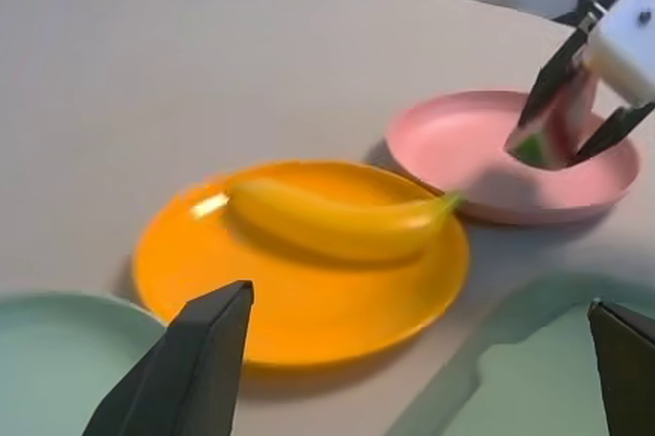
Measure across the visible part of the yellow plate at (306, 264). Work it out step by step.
Real size ≈ 19.6 cm
Edges: (133, 264), (468, 264)
Apparent size = 468 - 133 = 335 px
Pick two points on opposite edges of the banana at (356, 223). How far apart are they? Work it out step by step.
Real size ≈ 13.9 cm
Edges: (233, 213), (438, 230)
Apparent size = √((438 - 233)² + (230 - 213)²) = 206 px
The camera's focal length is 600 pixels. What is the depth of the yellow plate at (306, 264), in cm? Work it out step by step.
Distance from the camera = focal length · real size / apparent size = 600 · 19.6 / 335 = 35.1 cm
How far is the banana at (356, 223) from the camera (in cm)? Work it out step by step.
Distance from the camera = focal length · real size / apparent size = 600 · 13.9 / 206 = 40.5 cm
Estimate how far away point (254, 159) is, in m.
0.478
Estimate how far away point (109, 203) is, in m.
0.428
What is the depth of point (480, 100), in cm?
52.9
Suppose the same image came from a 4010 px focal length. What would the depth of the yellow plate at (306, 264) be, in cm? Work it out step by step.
Distance from the camera = focal length · real size / apparent size = 4010 · 19.6 / 335 = 234.6 cm
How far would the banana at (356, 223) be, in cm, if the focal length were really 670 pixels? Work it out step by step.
Distance from the camera = focal length · real size / apparent size = 670 · 13.9 / 206 = 45.2 cm
